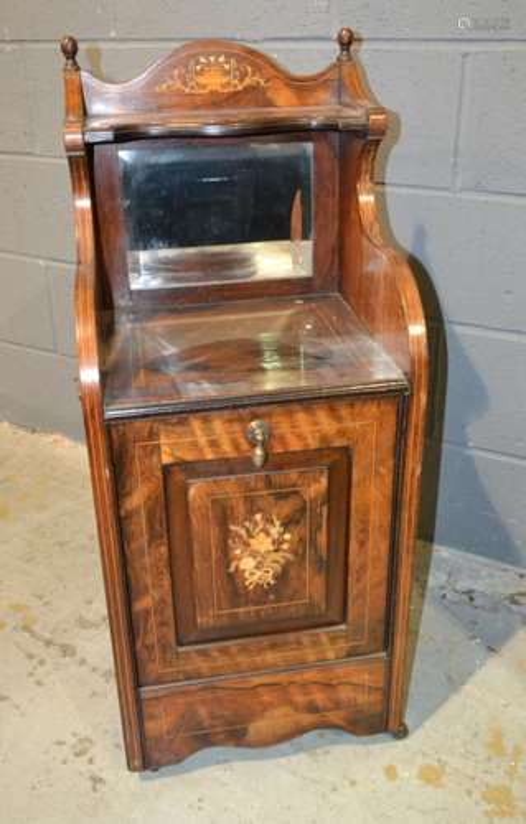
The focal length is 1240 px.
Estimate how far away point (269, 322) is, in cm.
162.5
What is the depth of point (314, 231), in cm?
169.3
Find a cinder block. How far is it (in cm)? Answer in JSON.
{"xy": [416, 112], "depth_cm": 181.1}
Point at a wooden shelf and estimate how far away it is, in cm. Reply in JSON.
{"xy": [243, 358], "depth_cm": 151.0}
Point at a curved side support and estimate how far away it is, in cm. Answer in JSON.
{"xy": [96, 409], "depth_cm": 139.0}
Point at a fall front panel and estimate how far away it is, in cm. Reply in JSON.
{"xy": [256, 538], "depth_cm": 150.4}
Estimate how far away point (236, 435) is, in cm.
143.9
